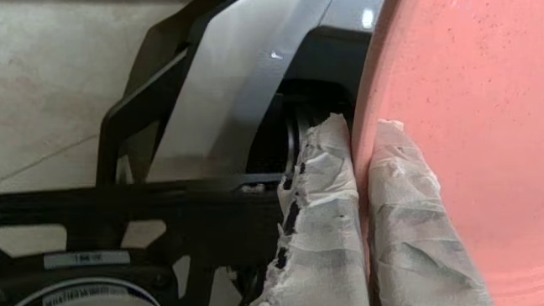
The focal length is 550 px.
From where this photo was taken, how far away is the surface at (456, 148)? Use cm.
Answer:
15.7
How much depth separates the surface at (535, 16) from the surface at (174, 132)? Use cm.
Answer:
37.8
More than 20 centimeters between the camera and the surface at (405, 156)? Write 1 for yes and 0 for no.
Answer:
0
